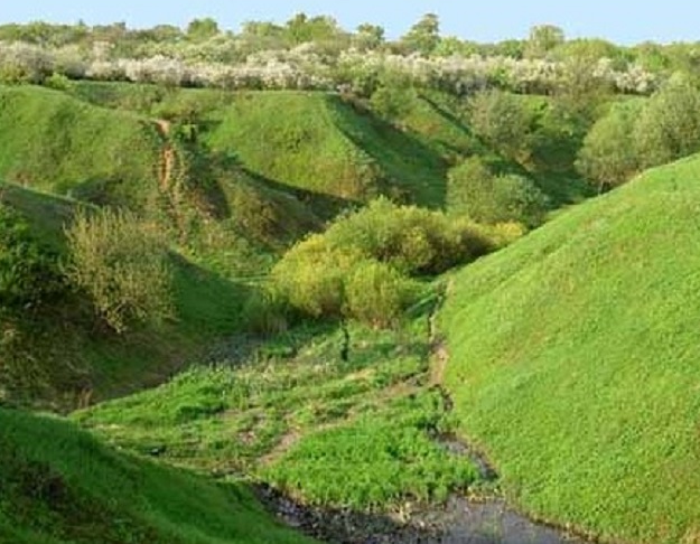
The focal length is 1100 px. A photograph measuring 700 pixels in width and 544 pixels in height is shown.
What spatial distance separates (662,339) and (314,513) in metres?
14.2

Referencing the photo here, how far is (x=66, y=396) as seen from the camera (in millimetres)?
43004

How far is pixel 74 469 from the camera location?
22.4m

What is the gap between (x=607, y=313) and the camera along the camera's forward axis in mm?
42272

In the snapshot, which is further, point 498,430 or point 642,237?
point 642,237

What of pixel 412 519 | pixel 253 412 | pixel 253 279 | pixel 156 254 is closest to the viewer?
pixel 412 519

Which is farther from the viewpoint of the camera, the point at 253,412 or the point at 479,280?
the point at 479,280

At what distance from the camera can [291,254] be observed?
65.4 metres

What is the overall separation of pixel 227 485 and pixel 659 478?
12968 mm

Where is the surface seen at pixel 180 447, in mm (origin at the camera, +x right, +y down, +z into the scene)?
(-5775, 5986, 37483)

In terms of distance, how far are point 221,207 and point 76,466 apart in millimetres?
53604

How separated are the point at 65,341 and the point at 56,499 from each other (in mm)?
25928

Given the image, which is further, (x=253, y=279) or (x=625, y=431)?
(x=253, y=279)

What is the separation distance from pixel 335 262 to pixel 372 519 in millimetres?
29890

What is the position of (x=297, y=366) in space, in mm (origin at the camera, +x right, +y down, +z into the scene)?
(-2360, 4244, 49181)

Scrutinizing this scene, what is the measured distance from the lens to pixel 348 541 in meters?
31.5

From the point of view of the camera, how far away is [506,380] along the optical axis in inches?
1625

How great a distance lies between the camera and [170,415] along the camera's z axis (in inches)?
1617

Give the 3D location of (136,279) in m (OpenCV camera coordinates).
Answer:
(-9.39, 0.32, 48.17)

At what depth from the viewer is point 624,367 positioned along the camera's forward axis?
38373 millimetres

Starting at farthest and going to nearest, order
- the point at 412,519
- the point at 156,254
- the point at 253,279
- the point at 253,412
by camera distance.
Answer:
1. the point at 253,279
2. the point at 156,254
3. the point at 253,412
4. the point at 412,519

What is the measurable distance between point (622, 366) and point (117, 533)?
74.5 ft

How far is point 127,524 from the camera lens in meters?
21.1
